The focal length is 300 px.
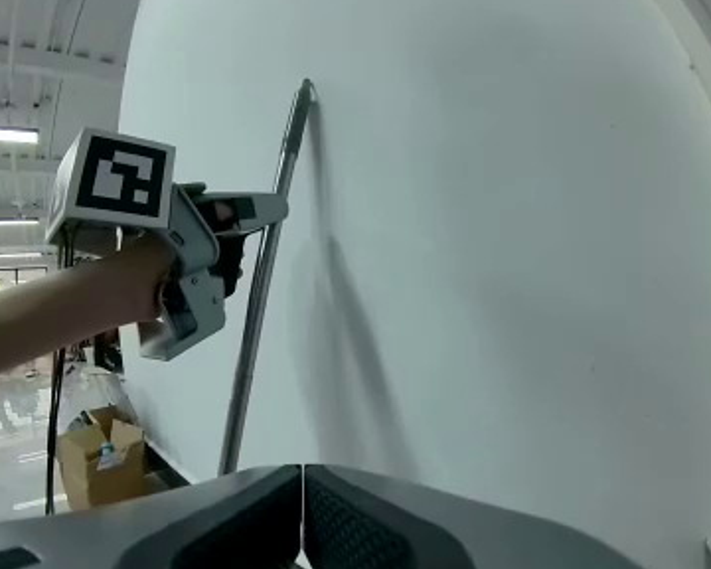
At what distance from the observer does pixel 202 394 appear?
523 millimetres

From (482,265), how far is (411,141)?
13.4 cm

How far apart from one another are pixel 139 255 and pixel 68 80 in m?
3.388

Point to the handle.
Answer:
(263,273)

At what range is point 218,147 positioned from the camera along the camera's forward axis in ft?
1.564

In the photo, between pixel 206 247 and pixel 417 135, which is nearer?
pixel 206 247

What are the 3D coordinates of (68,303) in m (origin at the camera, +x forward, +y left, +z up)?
(0.141, 0.185, -0.009)

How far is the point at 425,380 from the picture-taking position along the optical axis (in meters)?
0.276

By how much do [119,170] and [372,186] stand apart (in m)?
0.227

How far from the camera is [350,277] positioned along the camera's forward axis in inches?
12.66

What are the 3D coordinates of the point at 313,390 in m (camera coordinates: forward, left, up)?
(0.357, 0.051, -0.133)

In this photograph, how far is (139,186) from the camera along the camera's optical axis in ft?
0.510

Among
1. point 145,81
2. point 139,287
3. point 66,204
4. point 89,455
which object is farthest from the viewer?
point 145,81

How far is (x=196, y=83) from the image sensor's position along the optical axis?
0.539m

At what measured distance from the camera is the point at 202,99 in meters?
0.520

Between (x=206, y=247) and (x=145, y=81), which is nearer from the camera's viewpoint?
(x=206, y=247)

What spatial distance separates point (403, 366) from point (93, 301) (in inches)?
10.58

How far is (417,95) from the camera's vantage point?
0.268 metres
